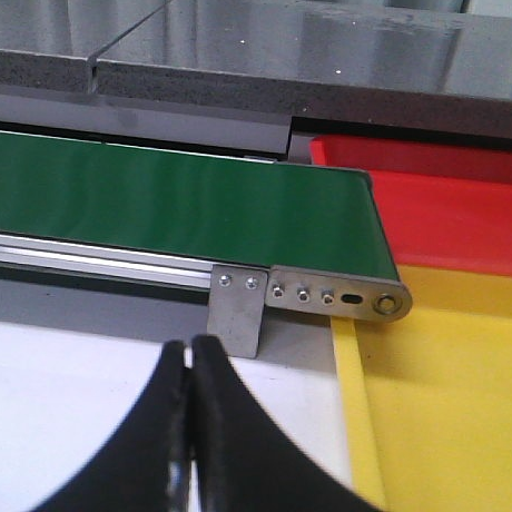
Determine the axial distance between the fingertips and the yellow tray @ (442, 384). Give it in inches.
7.1
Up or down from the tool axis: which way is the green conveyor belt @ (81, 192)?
down
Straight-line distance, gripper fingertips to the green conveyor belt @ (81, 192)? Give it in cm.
28.4
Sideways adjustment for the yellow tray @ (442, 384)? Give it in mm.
right: 154
